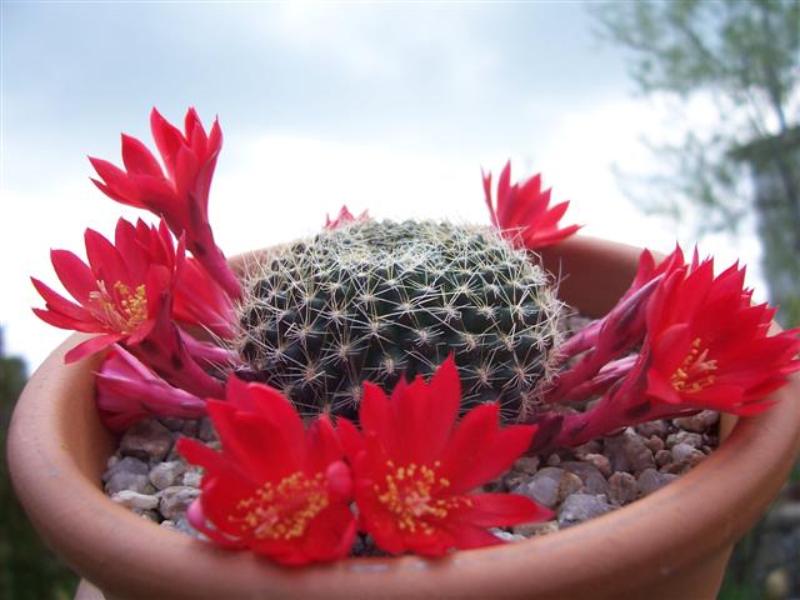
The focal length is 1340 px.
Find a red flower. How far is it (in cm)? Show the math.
Position in the image: (431, 468)
Opposite edges: (361, 400), (499, 540)
Size in pixels = √((499 - 361)² + (540 - 400)²) = 197 px
Actual size ≈ 3.3 cm
Distance = focal length · actual size / size in pixels = 1340 · 3.3 / 197 = 22.4 cm
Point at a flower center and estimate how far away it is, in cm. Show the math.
Position in the image: (283, 506)
Opposite edges: (231, 521), (325, 489)
Size in pixels = √((325 - 231)² + (521 - 489)²) = 99 px
Actual size ≈ 1.6 cm
Distance = focal length · actual size / size in pixels = 1340 · 1.6 / 99 = 21.7 cm
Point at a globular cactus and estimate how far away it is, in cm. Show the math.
Position in the image: (399, 314)
Opposite edges: (239, 314), (559, 311)
Size in pixels = √((559 - 239)² + (314 - 311)²) = 320 px
Actual size ≈ 6.2 cm
Distance = focal length · actual size / size in pixels = 1340 · 6.2 / 320 = 26.0 cm
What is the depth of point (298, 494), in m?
0.218
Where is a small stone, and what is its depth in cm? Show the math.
Position in the image: (550, 486)
Opposite edges: (514, 491), (580, 481)
Size in pixels = √((580 - 514)² + (491 - 481)²) = 67 px
Actual size ≈ 1.3 cm
Distance = focal length · actual size / size in pixels = 1340 · 1.3 / 67 = 26.0 cm
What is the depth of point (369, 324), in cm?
25.1
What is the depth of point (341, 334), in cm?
25.3
